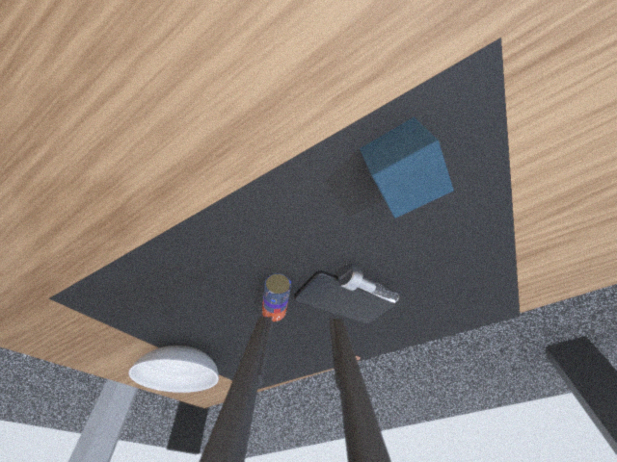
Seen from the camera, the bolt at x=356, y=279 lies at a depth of 31 centimetres.
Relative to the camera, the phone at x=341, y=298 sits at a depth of 37 centimetres.
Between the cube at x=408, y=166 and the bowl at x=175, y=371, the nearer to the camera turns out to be the cube.
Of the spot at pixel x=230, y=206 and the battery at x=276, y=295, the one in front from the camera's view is the spot at pixel x=230, y=206.
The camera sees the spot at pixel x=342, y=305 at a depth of 38 centimetres.
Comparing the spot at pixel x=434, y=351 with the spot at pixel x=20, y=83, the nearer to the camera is the spot at pixel x=20, y=83.
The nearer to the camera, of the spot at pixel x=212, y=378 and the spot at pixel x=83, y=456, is the spot at pixel x=212, y=378.
